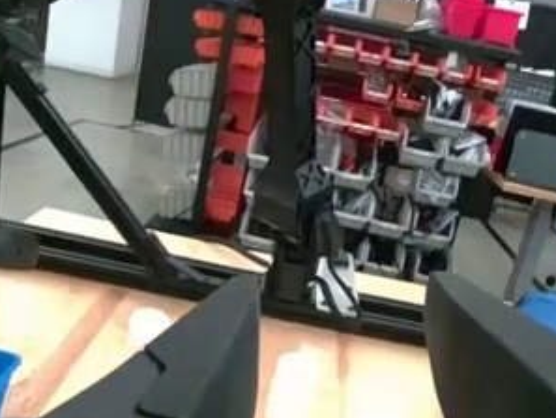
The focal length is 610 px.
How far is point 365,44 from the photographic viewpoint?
2202 mm

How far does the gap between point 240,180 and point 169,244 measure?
79.70 inches

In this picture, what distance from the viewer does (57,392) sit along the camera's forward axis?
0.484m

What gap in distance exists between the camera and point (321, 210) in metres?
0.652

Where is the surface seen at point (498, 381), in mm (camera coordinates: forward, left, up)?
(78, -28, -22)

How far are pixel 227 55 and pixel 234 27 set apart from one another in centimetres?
12.8

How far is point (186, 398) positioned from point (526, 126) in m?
2.205

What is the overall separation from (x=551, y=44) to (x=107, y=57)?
9.906ft

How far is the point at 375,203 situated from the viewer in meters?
2.366

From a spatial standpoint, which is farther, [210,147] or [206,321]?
[210,147]

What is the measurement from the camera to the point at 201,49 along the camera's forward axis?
287.7cm

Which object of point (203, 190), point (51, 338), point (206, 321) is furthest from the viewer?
point (203, 190)

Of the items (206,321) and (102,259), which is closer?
(206,321)

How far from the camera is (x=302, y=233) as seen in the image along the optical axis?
64.7 centimetres

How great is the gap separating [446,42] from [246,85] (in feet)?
3.289

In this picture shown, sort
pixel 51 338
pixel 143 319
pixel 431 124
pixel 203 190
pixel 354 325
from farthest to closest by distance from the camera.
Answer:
pixel 203 190 → pixel 431 124 → pixel 354 325 → pixel 51 338 → pixel 143 319

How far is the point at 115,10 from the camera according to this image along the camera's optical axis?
4.209 metres

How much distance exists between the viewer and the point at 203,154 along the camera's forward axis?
2.823 meters

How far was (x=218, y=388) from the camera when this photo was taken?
71 millimetres

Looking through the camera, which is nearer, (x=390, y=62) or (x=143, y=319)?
(x=143, y=319)

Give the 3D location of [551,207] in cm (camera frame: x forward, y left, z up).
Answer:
(252.2, -113.3, 0.8)

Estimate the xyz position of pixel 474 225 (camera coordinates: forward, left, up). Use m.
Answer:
(3.993, -1.286, -0.109)

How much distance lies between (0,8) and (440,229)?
2.097 meters
